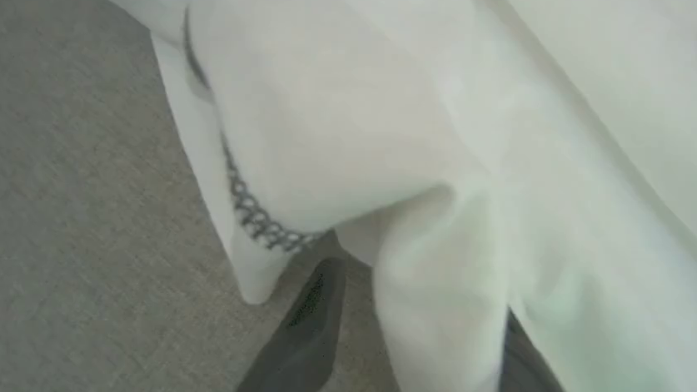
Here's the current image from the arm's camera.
<question>Tell me how far into the scene the spot at pixel x=23, y=287 sits, measured from the camera. [centimetres] Number only.</question>
<answer>14.1</answer>
<question>Tell me how far into the scene the spot at pixel x=634, y=308 sits, measured from the camera. [centimetres] Number only.</question>
<answer>10.8</answer>
<question>Tell me how far into the scene the spot at pixel x=549, y=388 sits, measured from the camera. [centimetres] Number only.</question>
<answer>6.8</answer>
<question>Tell me how far into the scene the spot at pixel x=116, y=34 sits, measured from the camera. [centimetres] Number only.</question>
<answer>15.8</answer>
<question>Tell me how far into the scene the spot at pixel x=84, y=141 sits, measured from the camera. [centimetres] Number only.</question>
<answer>14.9</answer>
